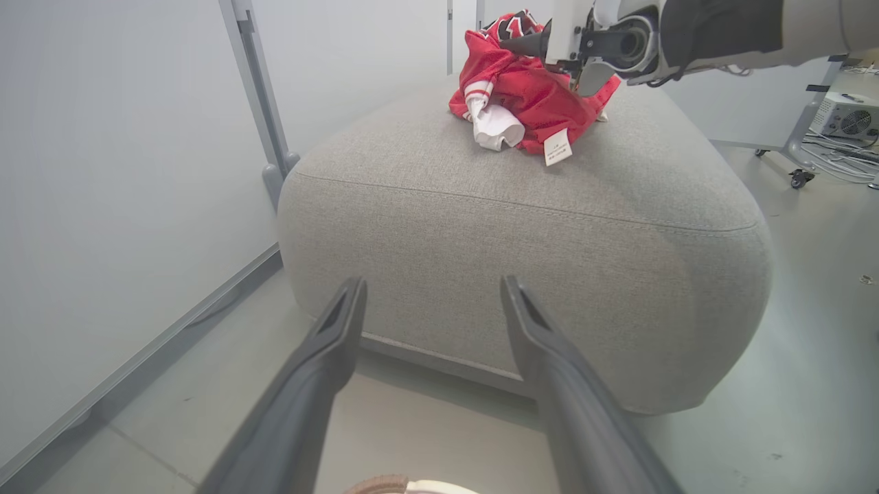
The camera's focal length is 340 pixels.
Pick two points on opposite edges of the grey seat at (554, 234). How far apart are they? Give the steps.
Actual size ≈ 51.6 cm
Opposite edges: (283, 189), (770, 271)
Size in pixels = √((770 − 283)² + (271 − 189)²) = 494 px
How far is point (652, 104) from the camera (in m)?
0.491
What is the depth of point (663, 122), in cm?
42.4
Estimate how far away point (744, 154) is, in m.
1.326
